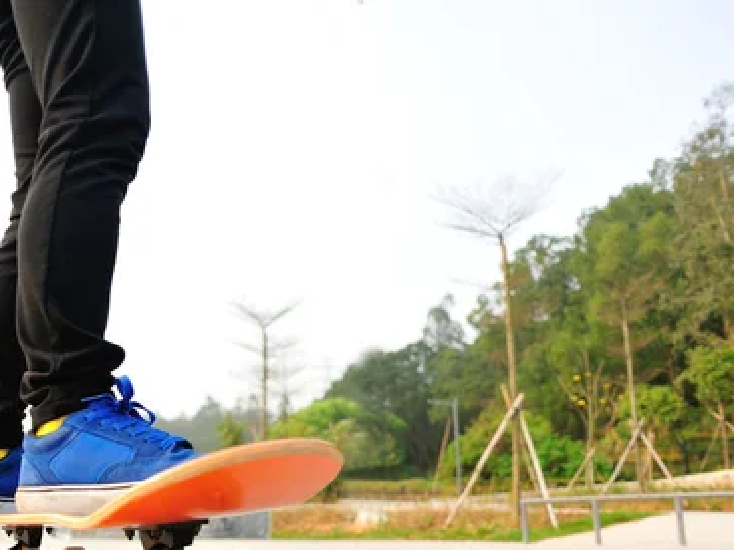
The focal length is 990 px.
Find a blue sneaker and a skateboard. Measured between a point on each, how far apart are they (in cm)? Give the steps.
Blue sneaker: pixel (96, 455), depth ≈ 101.6 cm
Skateboard: pixel (167, 523), depth ≈ 102.7 cm
Gap across the image ≈ 10.1 cm
Depth gap = 102.7 − 101.6 = 1.1 cm
Total distance = √(gap across the image² + depth gap²) = √(10.1² + 1.1²) = 10.2 cm
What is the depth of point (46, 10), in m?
1.10
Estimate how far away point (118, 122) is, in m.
1.09
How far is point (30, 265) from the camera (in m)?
1.07
